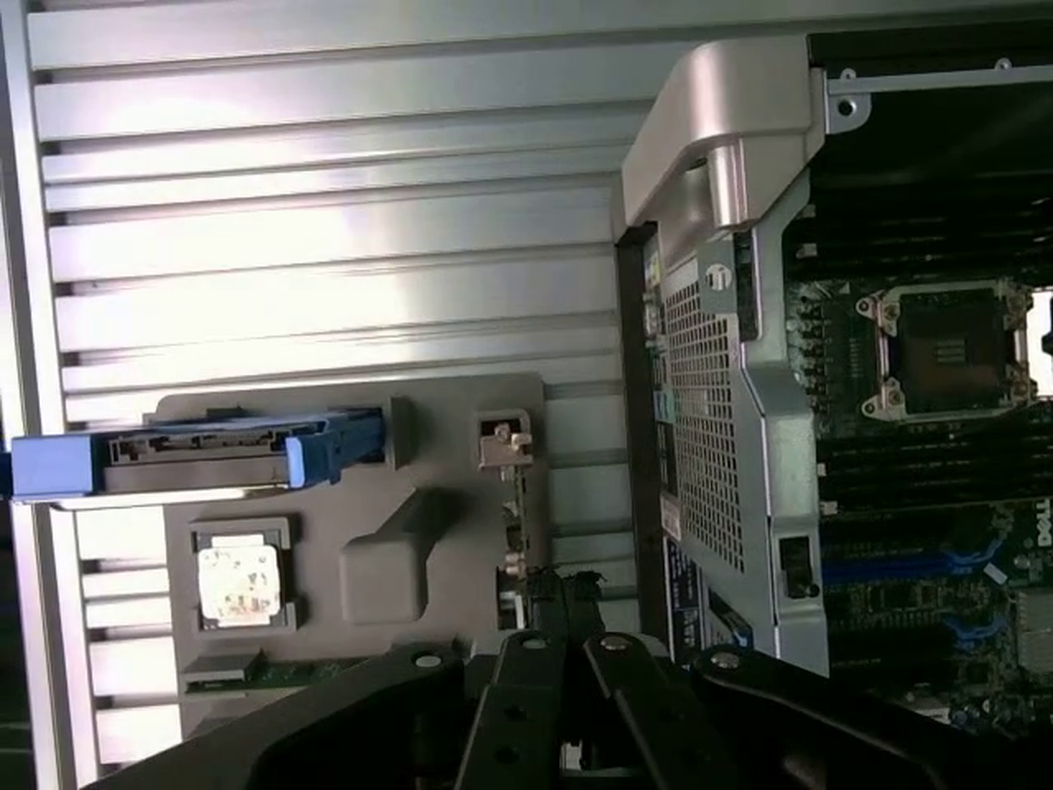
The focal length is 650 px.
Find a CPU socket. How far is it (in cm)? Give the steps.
Position in the image: (951, 338)
Endpoints: (877, 355), (1026, 346)
Apparent span = sqrt((1026 - 877)^2 + (355 - 346)^2) = 149 px
Actual span: about 8.2 cm
Distance = focal length * actual span / apparent span = 650 * 8.2 / 149 = 35.8 cm
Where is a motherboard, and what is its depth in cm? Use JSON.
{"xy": [918, 297], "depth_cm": 35.3}
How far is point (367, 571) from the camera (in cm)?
22.6
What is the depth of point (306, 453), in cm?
20.8
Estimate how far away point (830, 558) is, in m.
0.35
